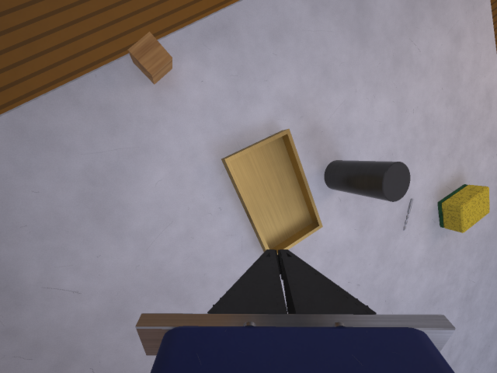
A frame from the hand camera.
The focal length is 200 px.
State the lateral offset of the drill bit with respect to the gripper tips.

right: 26.5 cm

How far do I need to slide sideways to line up with the cube @ (151, 57)?

left: 10.2 cm

How far must the jaws travel forward to reach the level of the sponge @ (463, 207)?

21.3 cm

Compute the up-down displacement of the cylinder from the gripper's pointing axis in the gripper frame.

up: 0.7 cm

Move the jaws to point at the spot at pixel (296, 98): how far each way?

right: 4.1 cm and up: 8.6 cm

Quick sanity check: is the spot at pixel (126, 217) closer than 24 cm to the end effector tips?

yes

Relative to the gripper, how far over to the left or right is the cylinder?

right: 11.2 cm

